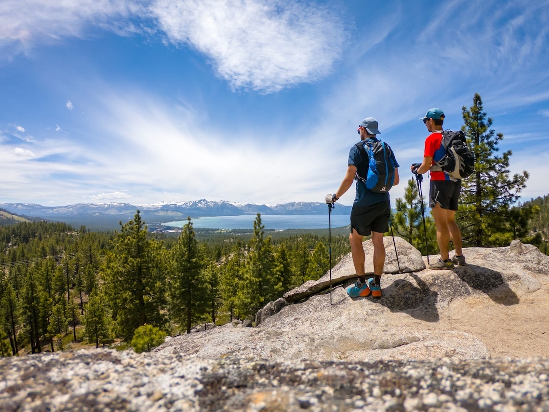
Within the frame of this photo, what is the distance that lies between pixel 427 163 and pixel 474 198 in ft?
41.8

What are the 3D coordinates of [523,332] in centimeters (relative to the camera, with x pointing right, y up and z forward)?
(447, -228, 495)

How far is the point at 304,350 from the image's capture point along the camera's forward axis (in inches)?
187

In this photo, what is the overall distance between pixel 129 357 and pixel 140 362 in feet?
0.57

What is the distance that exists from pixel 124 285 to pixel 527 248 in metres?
22.0

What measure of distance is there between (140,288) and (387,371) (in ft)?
68.6

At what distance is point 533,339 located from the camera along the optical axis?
4693 millimetres

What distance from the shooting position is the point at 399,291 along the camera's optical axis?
253 inches

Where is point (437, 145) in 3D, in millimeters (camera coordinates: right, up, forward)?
(3639, 1336, 6111)

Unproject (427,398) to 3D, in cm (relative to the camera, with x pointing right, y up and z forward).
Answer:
(92, -115, 163)

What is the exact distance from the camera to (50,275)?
5456cm

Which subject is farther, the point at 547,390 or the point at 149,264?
the point at 149,264

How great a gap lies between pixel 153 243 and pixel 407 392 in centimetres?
2286

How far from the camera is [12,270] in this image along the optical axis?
6500 centimetres

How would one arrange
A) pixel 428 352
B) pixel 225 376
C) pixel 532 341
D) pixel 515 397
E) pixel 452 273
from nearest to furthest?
pixel 515 397 < pixel 225 376 < pixel 428 352 < pixel 532 341 < pixel 452 273

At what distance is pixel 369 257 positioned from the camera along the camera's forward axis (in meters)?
9.19

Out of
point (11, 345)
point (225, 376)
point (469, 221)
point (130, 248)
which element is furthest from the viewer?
point (11, 345)

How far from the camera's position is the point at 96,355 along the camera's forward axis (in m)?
2.35

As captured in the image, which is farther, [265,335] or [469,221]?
[469,221]

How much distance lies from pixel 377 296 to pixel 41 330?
172 feet

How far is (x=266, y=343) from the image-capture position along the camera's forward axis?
4970mm

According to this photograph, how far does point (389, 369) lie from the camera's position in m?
2.12
